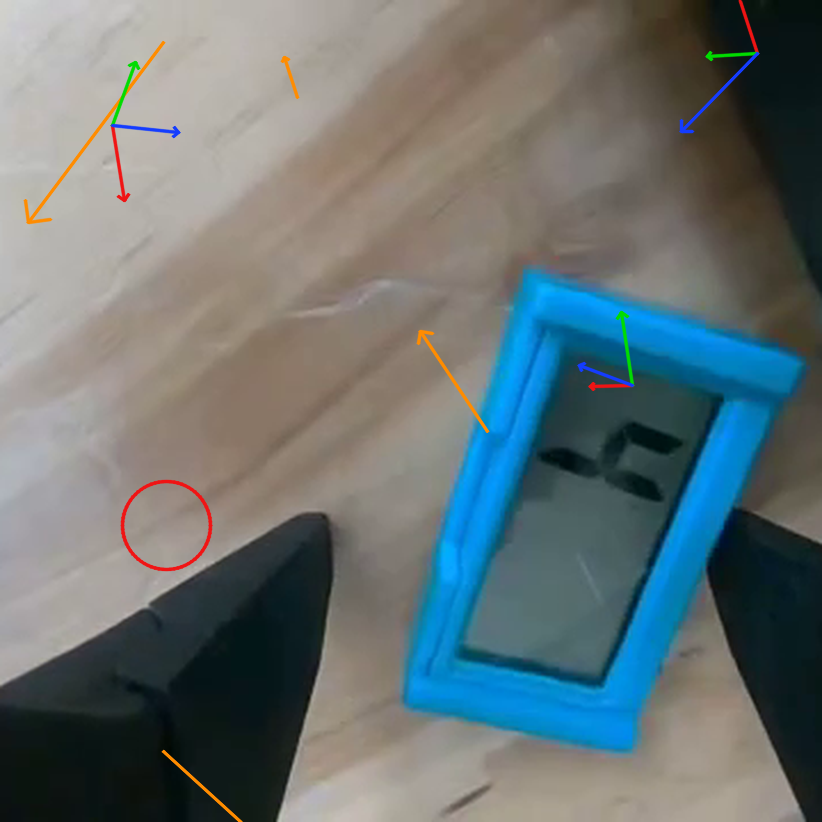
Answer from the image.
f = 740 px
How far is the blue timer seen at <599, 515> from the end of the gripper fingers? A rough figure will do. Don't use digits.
one centimetre

